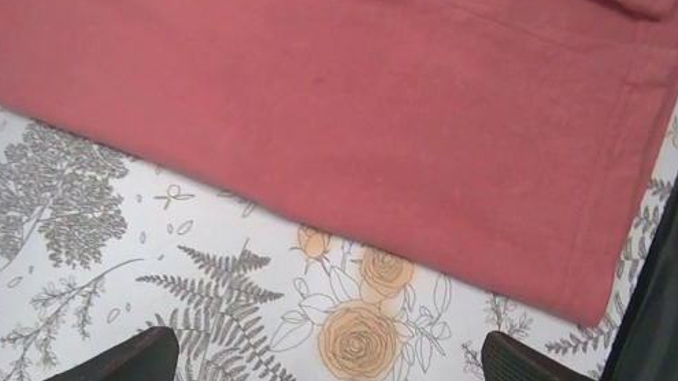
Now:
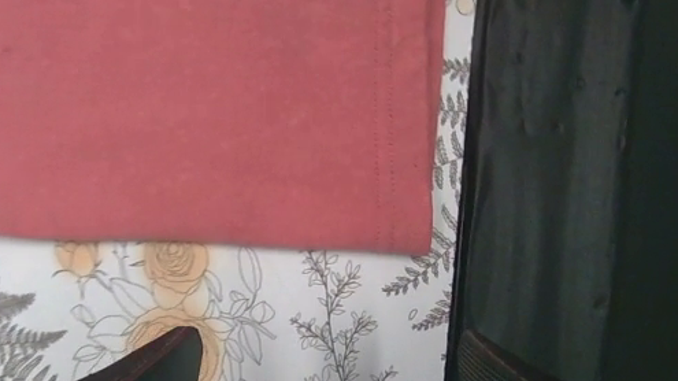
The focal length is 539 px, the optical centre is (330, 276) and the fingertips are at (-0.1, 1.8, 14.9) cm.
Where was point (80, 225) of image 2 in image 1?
[325, 218]
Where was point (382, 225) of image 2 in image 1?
[565, 292]
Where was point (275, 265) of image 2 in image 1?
[464, 297]
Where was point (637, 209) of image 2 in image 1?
out of view
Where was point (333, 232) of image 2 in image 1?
[522, 284]
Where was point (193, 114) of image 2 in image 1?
[439, 162]
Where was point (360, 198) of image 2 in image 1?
[552, 265]
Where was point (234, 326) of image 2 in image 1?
[415, 335]
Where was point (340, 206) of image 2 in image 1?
[534, 266]
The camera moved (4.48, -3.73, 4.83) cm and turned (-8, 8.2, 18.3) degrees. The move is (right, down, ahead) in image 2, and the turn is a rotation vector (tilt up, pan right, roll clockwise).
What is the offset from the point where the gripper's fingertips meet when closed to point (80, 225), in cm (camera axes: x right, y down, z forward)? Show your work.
In image 1: (325, 218)
Lens distortion: small
With the camera's turn undone = (325, 218) rotated by (8, -8.2, -18.3) degrees = (216, 157)
Parallax in x = 216 − 80 = 136 px
Pixels from centre = 216 − 330 = -114 px
Depth = (focal length × move right − pixels from centre × move ahead) ÷ parallax = (539 × 4.48 − (-114) × 4.83) ÷ 136 = (2414.72 − (-550.62)) ÷ 136 = 2965.34 ÷ 136 = 21.8 cm
Right of the camera = (x − centre x) × depth ÷ focal length = (80 − 330) × 21.8 ÷ 539 = -10.1 cm
Down from the camera = (y − centre y) × depth ÷ focal length = (225 − 276) × 21.8 ÷ 539 = -2.1 cm
Offset = (right, down, depth) − fingertips = (-10.1, -2.1, 21.8) − (-0.1, 1.8, 14.9) = (-10.0, -3.9, 6.9) cm
Between the fingers? no
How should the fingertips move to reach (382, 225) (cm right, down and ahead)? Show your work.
In image 1: (565, 292)
Lens distortion: small
With the camera's turn undone = (565, 292) rotated by (8, -8.2, -18.3) degrees = (464, 158)
Parallax in x = 464 − 382 = 82 px
Pixels from centre = 464 − 330 = 134 px
Depth = (focal length × move right − pixels from centre × move ahead) ÷ parallax = (539 × 4.48 − 134 × 4.83) ÷ 82 = (2414.72 − 647.22) ÷ 82 = 1767.5 ÷ 82 = 21.6 cm
Right of the camera = (x − centre x) × depth ÷ focal length = (382 − 330) × 21.6 ÷ 539 = 2.1 cm
Down from the camera = (y − centre y) × depth ÷ focal length = (225 − 276) × 21.6 ÷ 539 = -2.0 cm
Offset = (right, down, depth) − fingertips = (2.1, -2.0, 21.6) − (-0.1, 1.8, 14.9) = (2.2, -3.8, 6.7) cm
Between the fingers? no
